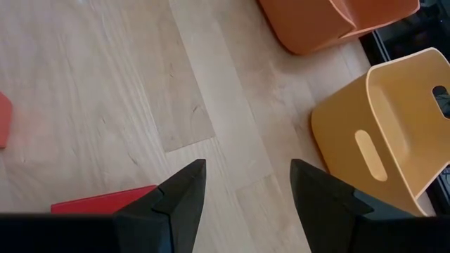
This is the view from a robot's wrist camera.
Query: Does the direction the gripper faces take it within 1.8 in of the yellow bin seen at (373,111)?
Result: No.
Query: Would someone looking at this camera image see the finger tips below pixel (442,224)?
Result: No.
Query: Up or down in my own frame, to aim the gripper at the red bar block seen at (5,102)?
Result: Up.
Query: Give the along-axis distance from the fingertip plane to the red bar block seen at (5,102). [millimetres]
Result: 36 mm.
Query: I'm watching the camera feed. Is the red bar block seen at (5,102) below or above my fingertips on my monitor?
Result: Above.
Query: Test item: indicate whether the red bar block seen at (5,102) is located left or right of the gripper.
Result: Left.
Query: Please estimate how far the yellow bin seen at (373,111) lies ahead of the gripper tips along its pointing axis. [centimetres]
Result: 8.0 cm.
